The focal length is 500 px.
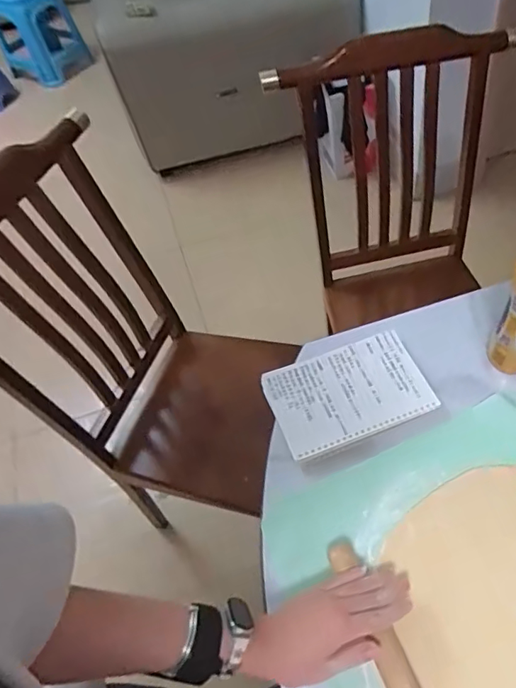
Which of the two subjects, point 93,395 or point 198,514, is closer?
point 93,395

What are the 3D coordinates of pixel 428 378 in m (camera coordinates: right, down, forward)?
(0.233, 0.051, 0.642)

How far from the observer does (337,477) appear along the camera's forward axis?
0.595 meters

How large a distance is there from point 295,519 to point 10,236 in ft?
1.944

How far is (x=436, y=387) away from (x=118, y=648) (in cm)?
45.3

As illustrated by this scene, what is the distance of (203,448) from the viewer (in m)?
1.131

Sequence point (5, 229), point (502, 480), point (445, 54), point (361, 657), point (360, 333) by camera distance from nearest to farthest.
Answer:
point (361, 657)
point (502, 480)
point (360, 333)
point (5, 229)
point (445, 54)

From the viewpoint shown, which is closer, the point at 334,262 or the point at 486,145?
the point at 334,262

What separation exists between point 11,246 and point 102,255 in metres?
0.220

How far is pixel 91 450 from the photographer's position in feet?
3.188

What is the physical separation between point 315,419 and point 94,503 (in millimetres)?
1004

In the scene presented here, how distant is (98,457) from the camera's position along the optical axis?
102.0 cm

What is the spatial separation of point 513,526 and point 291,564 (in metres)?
0.251

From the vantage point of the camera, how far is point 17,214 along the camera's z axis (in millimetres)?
863

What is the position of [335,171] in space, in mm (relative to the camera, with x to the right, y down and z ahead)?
(385, -763, 2362)

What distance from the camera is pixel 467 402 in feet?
2.013

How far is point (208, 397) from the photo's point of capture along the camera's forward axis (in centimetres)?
115.3

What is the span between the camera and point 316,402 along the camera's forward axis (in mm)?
655

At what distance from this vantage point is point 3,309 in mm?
835

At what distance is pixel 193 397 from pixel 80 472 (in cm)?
51.3

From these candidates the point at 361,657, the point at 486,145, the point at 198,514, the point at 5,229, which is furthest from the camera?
the point at 486,145

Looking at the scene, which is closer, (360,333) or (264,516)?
(264,516)

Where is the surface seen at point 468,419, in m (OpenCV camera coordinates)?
(0.274, 0.100, 0.602)
